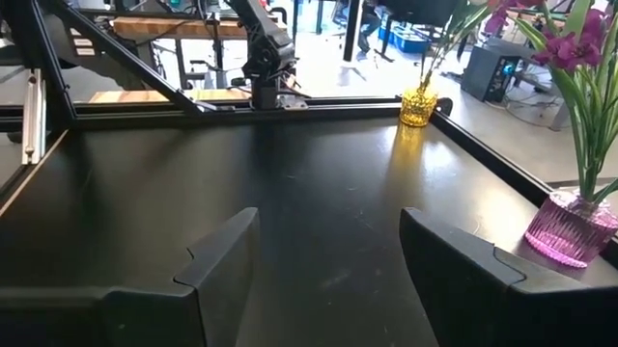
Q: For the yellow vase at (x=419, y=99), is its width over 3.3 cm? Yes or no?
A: yes
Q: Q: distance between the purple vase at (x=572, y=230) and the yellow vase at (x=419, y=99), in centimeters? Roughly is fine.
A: 36 cm
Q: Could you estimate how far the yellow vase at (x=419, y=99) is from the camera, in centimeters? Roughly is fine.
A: 63 cm
